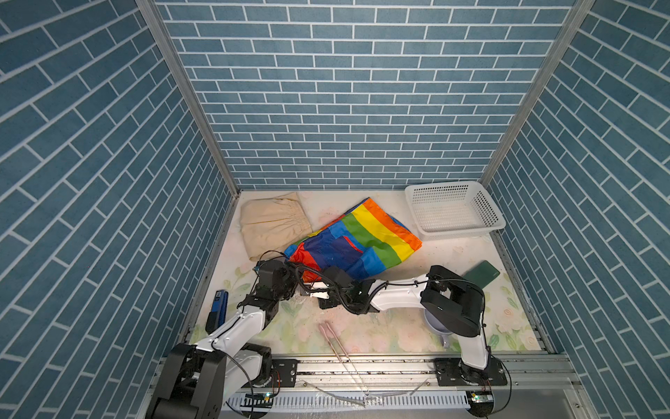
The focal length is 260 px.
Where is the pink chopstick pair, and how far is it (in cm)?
(333, 333), 79.8 cm
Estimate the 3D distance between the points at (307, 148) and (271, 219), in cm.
34.0
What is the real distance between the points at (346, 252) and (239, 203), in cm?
57.2
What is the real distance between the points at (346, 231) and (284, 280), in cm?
36.7
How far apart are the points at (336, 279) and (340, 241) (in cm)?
36.3
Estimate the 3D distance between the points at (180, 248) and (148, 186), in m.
0.239
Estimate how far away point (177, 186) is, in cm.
85.7
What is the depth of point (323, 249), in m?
0.993
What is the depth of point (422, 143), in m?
1.069
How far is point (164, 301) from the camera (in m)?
0.790
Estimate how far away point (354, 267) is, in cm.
92.1
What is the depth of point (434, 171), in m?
1.199
